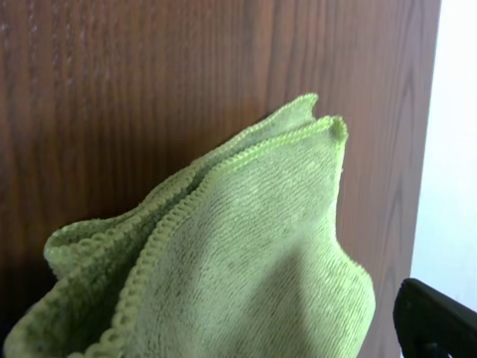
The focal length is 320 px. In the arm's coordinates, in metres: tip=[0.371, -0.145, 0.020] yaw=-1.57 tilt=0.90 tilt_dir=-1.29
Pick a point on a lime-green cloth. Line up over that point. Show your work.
Lime-green cloth: at (216, 274)
Spot straight below the gripper: (166, 257)
Offset right in the picture ≈ 0.013 m
Offset up in the picture ≈ -0.008 m
Picture right, in the arm's axes = (cos(yaw), sin(yaw)) = (cos(-1.57), sin(-1.57)) = (0.001, -1.000)
Picture up, in the arm's axes = (-sin(yaw), cos(yaw)) = (1.000, 0.001)
Move = offset right × picture right + offset up × picture up = 0.013 × (0.001, -1.000) + (-0.008) × (1.000, 0.001) = (-0.008, -0.013) m
Target = tip + move = (0.371, -0.145) + (-0.008, -0.013) = (0.363, -0.158) m
Length of the move = √((-0.008)² + (-0.013)²) = 0.015 m
Already lined up (within 0.02 m)? 0.015 < 0.02, so yes
